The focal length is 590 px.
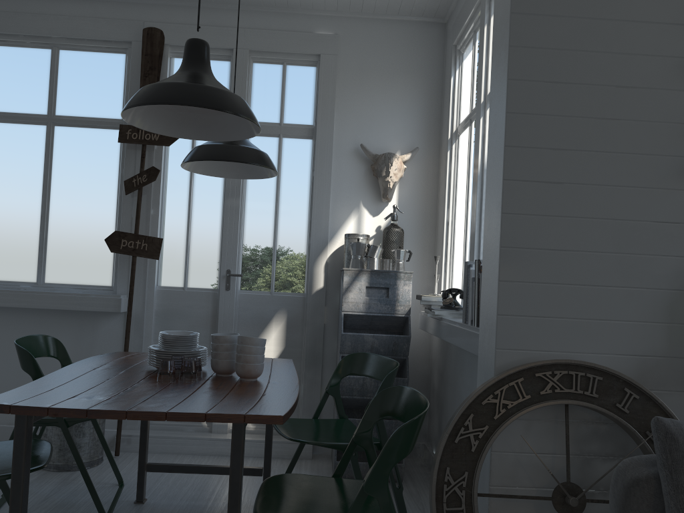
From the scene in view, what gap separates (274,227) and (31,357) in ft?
7.23

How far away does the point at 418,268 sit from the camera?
4.94 metres

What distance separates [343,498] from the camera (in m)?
2.34

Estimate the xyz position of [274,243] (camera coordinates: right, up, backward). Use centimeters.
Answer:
(-56, 20, -494)

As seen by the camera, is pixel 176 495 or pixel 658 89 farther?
pixel 176 495

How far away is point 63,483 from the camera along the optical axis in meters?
3.90

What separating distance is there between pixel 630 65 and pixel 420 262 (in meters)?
2.54

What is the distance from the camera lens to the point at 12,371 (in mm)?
4794

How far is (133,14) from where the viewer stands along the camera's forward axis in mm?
4901

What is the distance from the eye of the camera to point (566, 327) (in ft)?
8.50

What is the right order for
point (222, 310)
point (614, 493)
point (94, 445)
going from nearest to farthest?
point (614, 493) < point (94, 445) < point (222, 310)

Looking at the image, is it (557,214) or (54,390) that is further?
(557,214)

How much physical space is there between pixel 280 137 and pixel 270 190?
0.44 m

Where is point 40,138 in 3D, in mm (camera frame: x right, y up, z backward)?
(-2499, 1066, -4907)

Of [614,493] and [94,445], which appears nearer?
[614,493]

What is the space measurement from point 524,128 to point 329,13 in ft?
9.60

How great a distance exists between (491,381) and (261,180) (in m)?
3.04

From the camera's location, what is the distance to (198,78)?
2688mm

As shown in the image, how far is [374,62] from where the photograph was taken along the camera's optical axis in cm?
497

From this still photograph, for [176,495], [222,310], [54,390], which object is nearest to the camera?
[54,390]

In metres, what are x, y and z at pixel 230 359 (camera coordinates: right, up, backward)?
(-0.55, -0.46, -2.93)

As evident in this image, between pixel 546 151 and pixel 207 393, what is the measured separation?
71.1 inches

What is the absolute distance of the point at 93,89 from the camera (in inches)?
194
